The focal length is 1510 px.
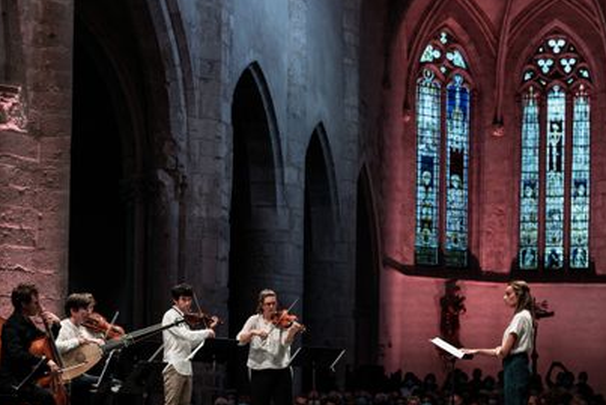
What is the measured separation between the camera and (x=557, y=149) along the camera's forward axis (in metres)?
41.7

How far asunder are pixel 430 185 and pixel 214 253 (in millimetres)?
20343

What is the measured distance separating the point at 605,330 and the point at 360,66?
447 inches

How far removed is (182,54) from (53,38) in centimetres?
590

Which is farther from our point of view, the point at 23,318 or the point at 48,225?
the point at 48,225

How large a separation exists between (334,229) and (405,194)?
9867mm

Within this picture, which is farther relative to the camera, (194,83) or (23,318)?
(194,83)

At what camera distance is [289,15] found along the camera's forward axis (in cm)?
2602

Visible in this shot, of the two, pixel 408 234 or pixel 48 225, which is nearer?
pixel 48 225

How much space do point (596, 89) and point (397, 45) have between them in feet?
21.1

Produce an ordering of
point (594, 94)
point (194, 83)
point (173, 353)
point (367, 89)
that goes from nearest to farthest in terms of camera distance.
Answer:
point (173, 353), point (194, 83), point (367, 89), point (594, 94)

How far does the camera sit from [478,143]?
41.7m

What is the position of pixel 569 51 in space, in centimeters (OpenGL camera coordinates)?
(741, 419, -4205)

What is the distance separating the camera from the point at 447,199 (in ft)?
134

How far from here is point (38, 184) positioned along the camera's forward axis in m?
14.2

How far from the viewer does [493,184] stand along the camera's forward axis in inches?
1633

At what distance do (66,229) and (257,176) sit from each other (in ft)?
35.8

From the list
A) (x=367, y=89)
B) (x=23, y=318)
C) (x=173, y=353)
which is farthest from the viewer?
(x=367, y=89)

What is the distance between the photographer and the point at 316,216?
30.4 m

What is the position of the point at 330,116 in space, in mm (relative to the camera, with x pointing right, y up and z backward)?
(532, 1684, -29608)

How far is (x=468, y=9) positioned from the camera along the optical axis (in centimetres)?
4144

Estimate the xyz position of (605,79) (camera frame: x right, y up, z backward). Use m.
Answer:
(8.25, 3.37, -41.26)

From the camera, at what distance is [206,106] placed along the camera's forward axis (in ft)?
68.5
